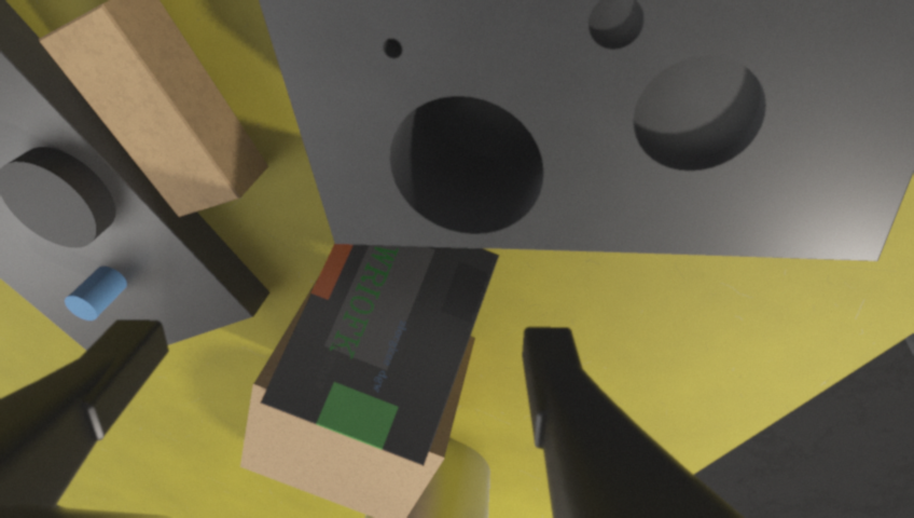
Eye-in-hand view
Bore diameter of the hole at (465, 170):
0.05 meters
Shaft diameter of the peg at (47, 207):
0.05 meters
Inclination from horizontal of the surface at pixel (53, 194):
0°
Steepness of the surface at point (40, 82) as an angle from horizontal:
89°
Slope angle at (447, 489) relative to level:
82°
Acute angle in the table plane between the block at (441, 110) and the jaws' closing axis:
8°
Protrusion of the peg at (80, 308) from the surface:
0.02 meters
